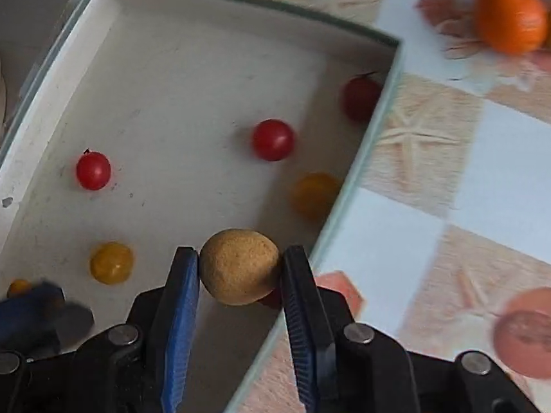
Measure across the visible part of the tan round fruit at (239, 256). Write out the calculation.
Physical size ≈ 2.4 cm
Endpoints: (239, 229), (239, 305)
Size in pixels = 305 − 229 = 76 px
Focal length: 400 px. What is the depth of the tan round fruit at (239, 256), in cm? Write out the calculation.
Depth = focal length × physical size ÷ size in pixels = 400 × 2.4 ÷ 76 = 12.6 cm
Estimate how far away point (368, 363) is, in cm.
6.7
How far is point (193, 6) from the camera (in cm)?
21.9
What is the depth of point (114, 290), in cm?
20.5
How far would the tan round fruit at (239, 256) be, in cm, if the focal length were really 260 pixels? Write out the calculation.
Depth = focal length × physical size ÷ size in pixels = 260 × 2.4 ÷ 76 = 8.2 cm
